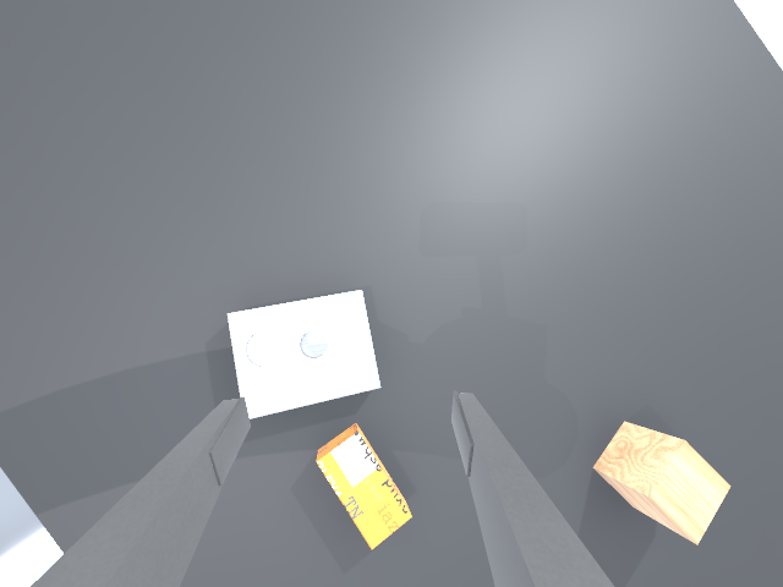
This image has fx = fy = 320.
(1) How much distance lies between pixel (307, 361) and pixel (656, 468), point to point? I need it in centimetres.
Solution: about 21.0 centimeters
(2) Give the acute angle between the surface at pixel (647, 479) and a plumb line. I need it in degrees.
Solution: about 0 deg
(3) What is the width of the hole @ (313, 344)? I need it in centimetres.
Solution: about 1.5 centimeters
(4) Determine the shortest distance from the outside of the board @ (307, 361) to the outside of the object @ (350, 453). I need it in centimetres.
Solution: about 2.0 centimeters
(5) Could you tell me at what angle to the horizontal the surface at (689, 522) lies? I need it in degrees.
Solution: about 0 deg
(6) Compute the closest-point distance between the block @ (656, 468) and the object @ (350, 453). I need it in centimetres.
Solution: about 13.0 centimeters
